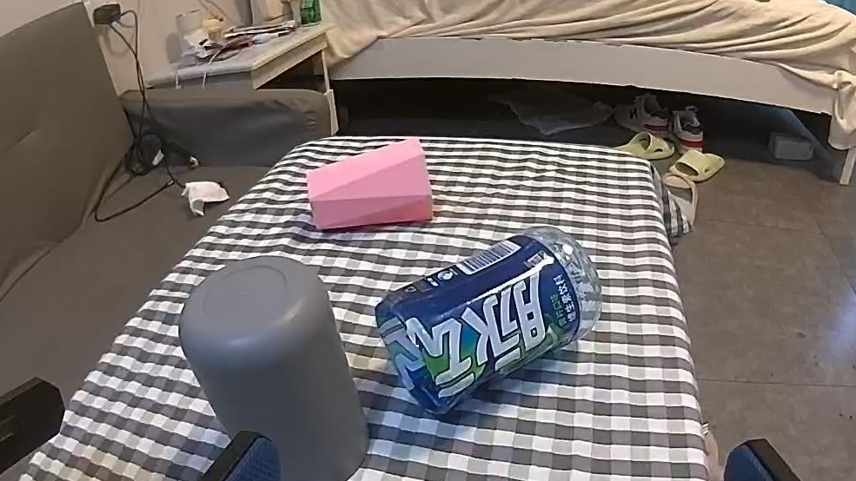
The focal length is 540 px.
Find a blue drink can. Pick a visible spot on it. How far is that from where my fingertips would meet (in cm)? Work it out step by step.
Where the fingertips would meet: pixel (508, 432), depth ≈ 12.9 cm
Blue drink can: pixel (497, 309), depth ≈ 26.0 cm
Forward = object depth − fingertip depth = 26.0 − 12.9 = 13.1 cm
Right of the fingertips ≈ -0.4 cm
Down from the fingertips ≈ -2.4 cm
Straight-line distance = √(forward² + right² + down²) = √(13.1² + (-0.4)² + (-2.4)²) = 13.3 cm
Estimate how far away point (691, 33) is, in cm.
144.3
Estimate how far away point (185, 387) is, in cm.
28.8
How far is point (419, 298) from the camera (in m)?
0.255
